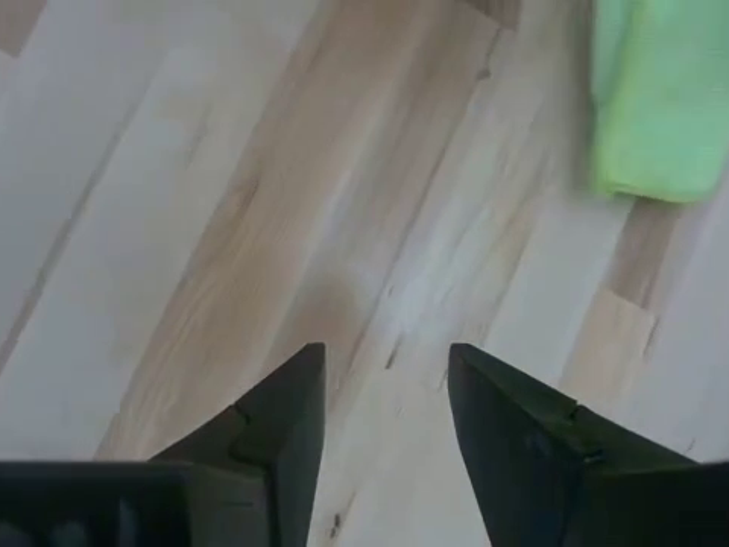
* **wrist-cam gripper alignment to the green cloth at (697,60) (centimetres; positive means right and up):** (+15.1, +7.0)
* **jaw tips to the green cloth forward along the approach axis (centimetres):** 14.5
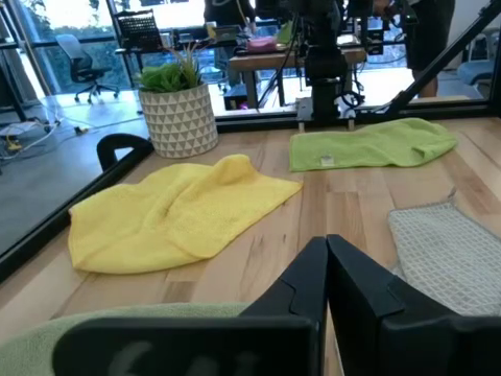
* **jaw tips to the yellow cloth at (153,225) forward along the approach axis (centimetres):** 30.4
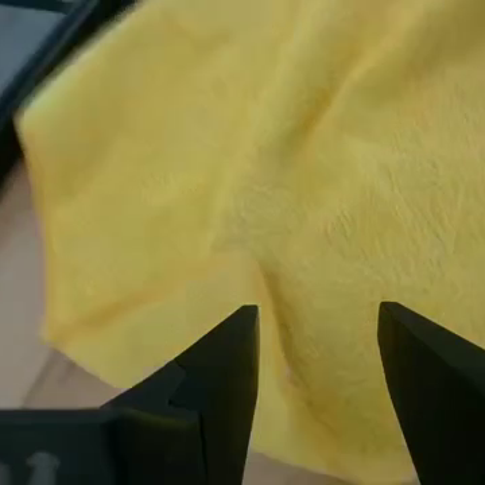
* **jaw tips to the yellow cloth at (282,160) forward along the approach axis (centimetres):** 6.6
